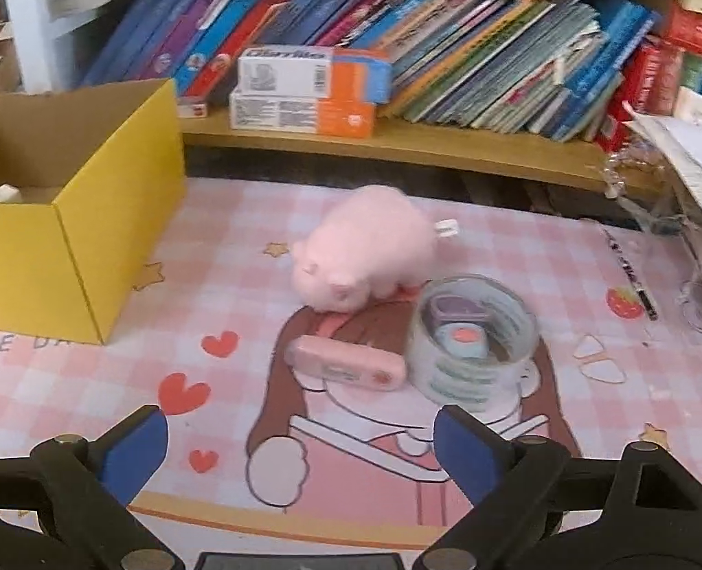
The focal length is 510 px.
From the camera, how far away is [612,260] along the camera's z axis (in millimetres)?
450

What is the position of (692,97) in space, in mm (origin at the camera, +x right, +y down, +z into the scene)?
(395, -211, 460)

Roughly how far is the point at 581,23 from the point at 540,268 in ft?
0.888

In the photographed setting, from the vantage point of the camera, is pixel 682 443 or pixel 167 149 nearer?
pixel 682 443

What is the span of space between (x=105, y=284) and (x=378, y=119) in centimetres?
34.3

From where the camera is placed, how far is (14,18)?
0.387 metres

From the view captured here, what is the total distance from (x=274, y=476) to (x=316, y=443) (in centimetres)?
3.3

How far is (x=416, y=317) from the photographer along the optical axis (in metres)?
0.313

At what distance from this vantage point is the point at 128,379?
1.016 ft

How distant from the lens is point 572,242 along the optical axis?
464 millimetres

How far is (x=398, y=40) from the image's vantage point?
1.608 ft

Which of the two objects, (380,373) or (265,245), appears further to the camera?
(265,245)

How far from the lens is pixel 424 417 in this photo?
1.012 ft

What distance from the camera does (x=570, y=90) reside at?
50.5 centimetres

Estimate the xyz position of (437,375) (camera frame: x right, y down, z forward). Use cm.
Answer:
(5.3, 5.4, 30.3)

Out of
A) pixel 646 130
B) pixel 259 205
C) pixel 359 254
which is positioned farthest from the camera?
pixel 259 205

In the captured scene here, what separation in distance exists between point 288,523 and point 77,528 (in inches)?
8.36

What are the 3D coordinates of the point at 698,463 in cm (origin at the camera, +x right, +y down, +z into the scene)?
(25.0, 12.3, 28.5)

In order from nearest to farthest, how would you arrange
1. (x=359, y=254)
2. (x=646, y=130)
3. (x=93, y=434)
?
(x=93, y=434)
(x=359, y=254)
(x=646, y=130)

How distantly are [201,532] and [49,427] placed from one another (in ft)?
0.405

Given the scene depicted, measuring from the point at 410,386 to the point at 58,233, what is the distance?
238 millimetres

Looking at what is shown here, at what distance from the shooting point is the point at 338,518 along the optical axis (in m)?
0.254

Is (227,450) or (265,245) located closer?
(227,450)
